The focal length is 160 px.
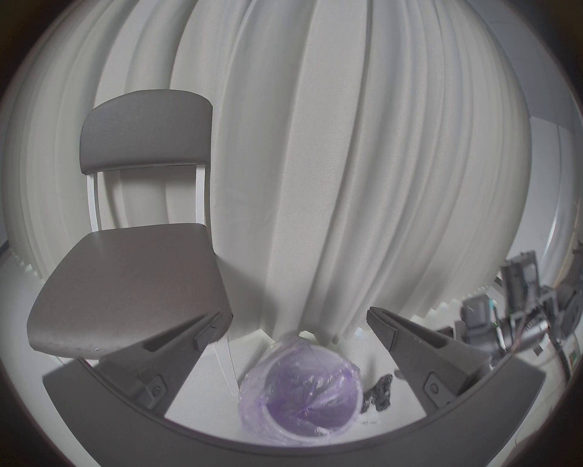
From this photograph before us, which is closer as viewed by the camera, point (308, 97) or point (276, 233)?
point (308, 97)

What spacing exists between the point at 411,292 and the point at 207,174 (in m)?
0.923

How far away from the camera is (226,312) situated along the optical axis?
187mm

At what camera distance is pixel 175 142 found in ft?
0.987

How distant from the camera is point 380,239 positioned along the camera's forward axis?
35.4 centimetres

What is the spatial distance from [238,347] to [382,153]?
2.486 feet

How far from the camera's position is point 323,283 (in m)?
0.479

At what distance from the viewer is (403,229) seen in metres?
0.376

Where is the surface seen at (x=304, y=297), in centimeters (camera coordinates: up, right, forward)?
(-17.3, 3.8, 41.3)

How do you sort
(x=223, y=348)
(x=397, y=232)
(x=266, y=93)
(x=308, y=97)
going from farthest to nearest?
(x=223, y=348)
(x=397, y=232)
(x=308, y=97)
(x=266, y=93)

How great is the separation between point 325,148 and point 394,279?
1.741 ft

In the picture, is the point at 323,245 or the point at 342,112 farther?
the point at 323,245

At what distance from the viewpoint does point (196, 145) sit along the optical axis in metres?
0.330

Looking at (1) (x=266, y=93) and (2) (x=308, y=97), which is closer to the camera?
(1) (x=266, y=93)

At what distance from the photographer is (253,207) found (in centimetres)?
33.6

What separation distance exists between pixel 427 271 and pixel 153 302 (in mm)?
862

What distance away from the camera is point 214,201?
11.08 inches

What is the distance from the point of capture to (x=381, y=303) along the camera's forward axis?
57.2cm

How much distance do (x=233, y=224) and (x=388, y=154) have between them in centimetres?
37.1

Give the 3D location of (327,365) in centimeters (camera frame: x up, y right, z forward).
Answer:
(-32.8, 9.3, 31.9)

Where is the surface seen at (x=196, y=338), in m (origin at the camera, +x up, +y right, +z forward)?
(-0.051, -0.046, 0.061)

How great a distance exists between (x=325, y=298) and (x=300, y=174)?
0.397 meters

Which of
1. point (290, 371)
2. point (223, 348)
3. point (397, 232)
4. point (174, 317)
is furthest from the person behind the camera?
point (223, 348)
